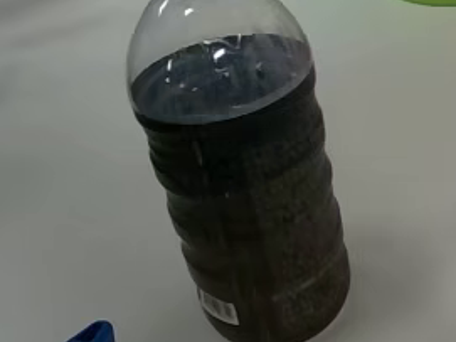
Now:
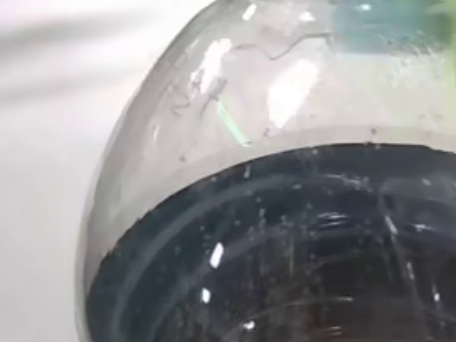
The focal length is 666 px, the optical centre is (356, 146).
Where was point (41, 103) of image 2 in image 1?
[67, 38]
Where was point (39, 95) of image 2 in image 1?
[64, 33]
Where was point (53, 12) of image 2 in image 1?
out of view
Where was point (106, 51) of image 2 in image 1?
out of view
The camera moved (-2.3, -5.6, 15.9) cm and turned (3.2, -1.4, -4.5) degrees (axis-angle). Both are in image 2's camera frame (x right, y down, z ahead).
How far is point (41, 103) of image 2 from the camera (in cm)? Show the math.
In image 1: (67, 38)
Lens distortion: small
With the camera's turn undone = (67, 38) rotated by (-3.2, 1.4, 4.5) degrees = (96, 55)
Parallax in x = 96 − 41 = 55 px
Pixels from centre = 96 − 356 = -260 px
Depth = (focal length × move right − pixels from centre × move ahead) ÷ parallax = (666 × (-2.3) − (-260) × 15.9) ÷ 55 = (-1531.8 − (-4134)) ÷ 55 = 2602.2 ÷ 55 = 47.3 cm
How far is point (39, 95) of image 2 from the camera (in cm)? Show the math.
In image 1: (64, 33)
Lens distortion: small
With the camera's turn undone = (64, 33) rotated by (-3.2, 1.4, 4.5) degrees = (94, 50)
Parallax in x = 94 − 39 = 55 px
Pixels from centre = 94 − 356 = -262 px
Depth = (focal length × move right − pixels from centre × move ahead) ÷ parallax = (666 × (-2.3) − (-262) × 15.9) ÷ 55 = (-1531.8 − (-4165.8)) ÷ 55 = 2634 ÷ 55 = 47.9 cm
